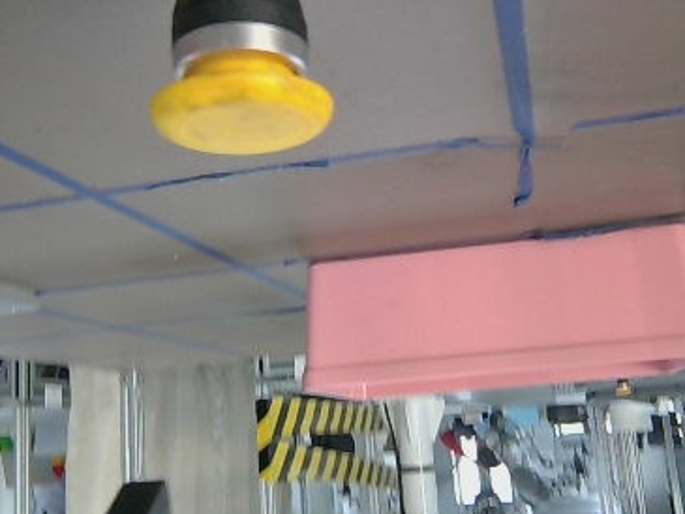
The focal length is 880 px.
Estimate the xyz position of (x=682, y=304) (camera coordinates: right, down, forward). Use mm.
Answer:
(251, 35, 640)

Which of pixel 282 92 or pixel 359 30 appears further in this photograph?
pixel 359 30

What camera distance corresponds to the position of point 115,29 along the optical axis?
0.31 m

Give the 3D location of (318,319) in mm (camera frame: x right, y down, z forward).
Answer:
(-19, 50, 697)

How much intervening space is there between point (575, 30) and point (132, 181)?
0.25 m

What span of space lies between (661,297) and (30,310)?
51.8 cm

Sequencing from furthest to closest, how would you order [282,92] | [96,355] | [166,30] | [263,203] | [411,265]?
[96,355] > [411,265] > [263,203] > [166,30] > [282,92]

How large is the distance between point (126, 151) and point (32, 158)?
46mm

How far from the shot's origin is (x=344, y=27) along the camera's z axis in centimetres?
31.7

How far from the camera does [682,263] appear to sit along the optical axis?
2.128 feet

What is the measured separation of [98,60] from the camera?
1.090 ft

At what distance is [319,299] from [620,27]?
1.348ft

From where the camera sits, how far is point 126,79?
34.9 cm

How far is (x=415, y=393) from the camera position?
76.0cm

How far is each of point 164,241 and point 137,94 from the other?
25.9 centimetres

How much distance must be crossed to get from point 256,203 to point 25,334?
1.717 feet

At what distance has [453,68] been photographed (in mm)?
356

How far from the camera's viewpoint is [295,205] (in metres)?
0.55

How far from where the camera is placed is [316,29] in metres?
0.32

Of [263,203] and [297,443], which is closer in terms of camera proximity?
[263,203]

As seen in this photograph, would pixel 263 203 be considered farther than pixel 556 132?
Yes

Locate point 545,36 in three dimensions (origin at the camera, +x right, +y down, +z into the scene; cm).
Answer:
(7.7, -8.4, 33.3)

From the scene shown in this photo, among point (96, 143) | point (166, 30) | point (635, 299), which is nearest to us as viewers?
point (166, 30)
